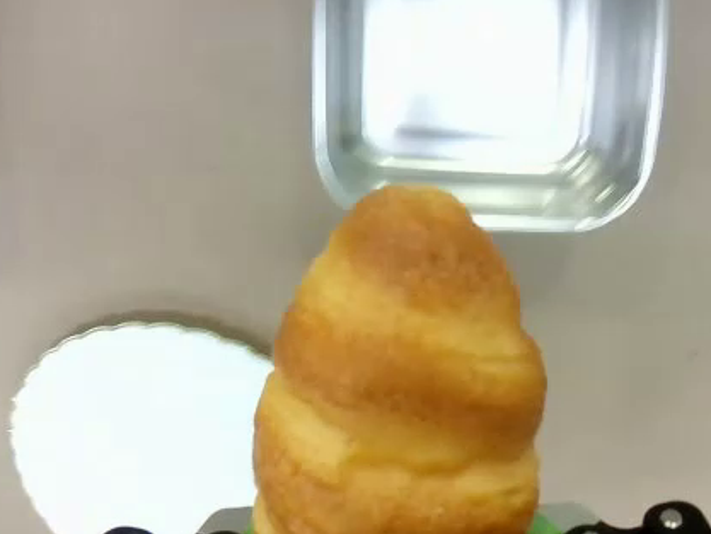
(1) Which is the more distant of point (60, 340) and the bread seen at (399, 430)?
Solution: point (60, 340)
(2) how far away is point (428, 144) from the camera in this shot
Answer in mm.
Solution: 273
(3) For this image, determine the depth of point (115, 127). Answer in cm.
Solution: 28
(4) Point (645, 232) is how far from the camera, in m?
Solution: 0.28
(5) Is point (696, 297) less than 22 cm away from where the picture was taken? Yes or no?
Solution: no
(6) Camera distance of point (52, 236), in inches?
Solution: 12
